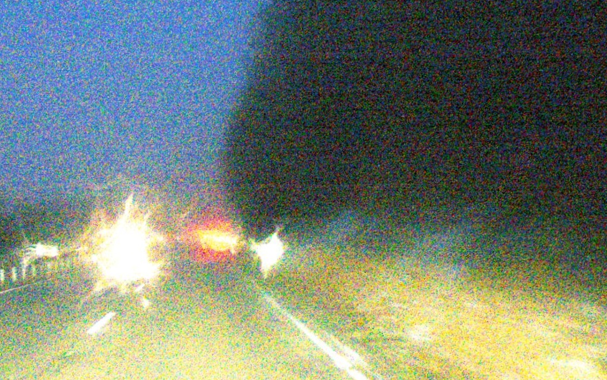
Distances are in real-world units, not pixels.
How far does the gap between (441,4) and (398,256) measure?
6390 mm

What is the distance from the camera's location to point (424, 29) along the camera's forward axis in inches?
972

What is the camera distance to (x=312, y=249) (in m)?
37.1

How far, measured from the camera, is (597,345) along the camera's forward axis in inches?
359

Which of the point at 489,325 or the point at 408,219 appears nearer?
the point at 489,325

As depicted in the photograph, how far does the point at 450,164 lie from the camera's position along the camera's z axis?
24083 mm

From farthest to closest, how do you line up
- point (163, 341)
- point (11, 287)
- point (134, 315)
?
point (11, 287)
point (134, 315)
point (163, 341)

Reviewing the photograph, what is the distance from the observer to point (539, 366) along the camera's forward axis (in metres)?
9.57

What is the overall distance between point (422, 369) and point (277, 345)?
13.1ft

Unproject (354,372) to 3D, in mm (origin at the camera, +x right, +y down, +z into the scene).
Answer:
(573, 1985, 11555)

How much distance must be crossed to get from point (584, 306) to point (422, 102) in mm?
17955

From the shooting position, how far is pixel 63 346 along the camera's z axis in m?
13.8

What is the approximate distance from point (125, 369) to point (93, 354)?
1583mm

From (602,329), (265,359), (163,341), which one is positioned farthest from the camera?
(163,341)

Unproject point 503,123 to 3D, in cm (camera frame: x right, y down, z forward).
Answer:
(443, -141, 2321)

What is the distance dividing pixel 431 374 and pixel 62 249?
101ft

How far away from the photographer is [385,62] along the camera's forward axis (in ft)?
97.6

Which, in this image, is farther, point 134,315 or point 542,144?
point 134,315

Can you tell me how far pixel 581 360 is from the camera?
9086 mm

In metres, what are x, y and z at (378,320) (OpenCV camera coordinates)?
(1.16, 1.94, 15.90)

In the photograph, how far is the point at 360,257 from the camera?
26.5m

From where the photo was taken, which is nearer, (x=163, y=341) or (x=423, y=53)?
(x=163, y=341)

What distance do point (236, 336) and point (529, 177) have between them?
6.27 m
